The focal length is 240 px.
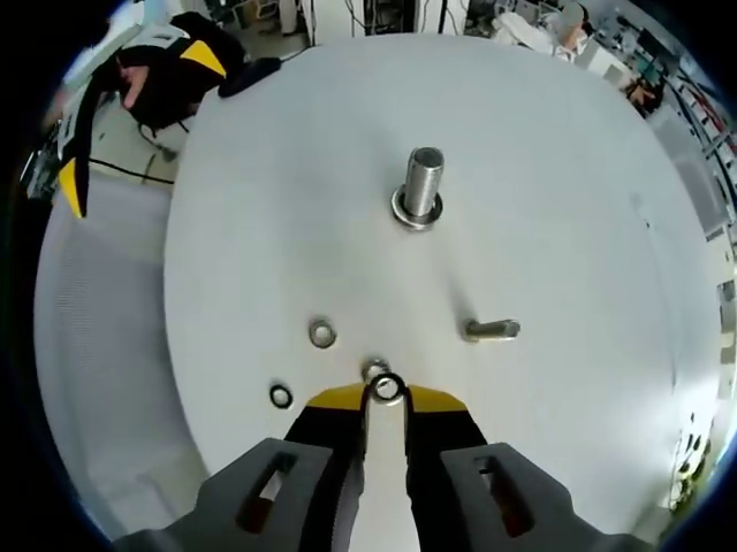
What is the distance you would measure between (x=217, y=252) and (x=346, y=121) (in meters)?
0.177

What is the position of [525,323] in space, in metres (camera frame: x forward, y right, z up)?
(0.157, 0.111, -0.032)

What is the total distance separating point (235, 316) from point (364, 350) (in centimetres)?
10.4

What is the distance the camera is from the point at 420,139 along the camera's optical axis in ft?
0.652

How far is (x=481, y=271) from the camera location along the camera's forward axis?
167 millimetres

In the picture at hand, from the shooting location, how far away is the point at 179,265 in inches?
7.11

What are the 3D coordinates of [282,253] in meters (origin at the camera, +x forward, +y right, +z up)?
(0.177, -0.072, 0.021)

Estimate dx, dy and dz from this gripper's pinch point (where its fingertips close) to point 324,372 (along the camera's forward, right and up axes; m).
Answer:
(0.030, -0.040, 0.000)

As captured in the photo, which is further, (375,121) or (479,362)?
(375,121)

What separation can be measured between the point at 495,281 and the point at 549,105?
12.60 inches

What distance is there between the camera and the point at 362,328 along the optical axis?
16.1 cm

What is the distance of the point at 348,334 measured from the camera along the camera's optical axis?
0.161 metres

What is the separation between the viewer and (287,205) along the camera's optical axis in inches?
7.34

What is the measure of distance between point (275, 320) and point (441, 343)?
0.386 ft

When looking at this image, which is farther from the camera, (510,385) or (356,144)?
(356,144)

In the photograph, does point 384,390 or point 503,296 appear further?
point 503,296

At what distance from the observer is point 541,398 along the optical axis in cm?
14.2

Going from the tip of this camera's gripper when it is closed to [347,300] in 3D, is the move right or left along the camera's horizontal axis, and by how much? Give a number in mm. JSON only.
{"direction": "left", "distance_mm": 24}

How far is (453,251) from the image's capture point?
0.172 m

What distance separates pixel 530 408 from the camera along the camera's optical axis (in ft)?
0.463

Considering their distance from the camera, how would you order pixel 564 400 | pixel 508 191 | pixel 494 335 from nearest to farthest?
1. pixel 494 335
2. pixel 564 400
3. pixel 508 191

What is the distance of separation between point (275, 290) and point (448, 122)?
22.8 centimetres

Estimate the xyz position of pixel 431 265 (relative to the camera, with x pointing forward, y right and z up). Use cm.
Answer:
(17.0, 3.8, 1.1)

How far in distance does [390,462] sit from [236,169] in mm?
294

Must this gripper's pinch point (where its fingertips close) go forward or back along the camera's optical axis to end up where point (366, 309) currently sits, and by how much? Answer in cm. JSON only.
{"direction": "forward", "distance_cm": 3.9}

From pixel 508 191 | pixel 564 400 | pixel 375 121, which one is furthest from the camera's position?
pixel 375 121

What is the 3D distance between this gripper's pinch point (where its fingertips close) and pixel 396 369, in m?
0.030
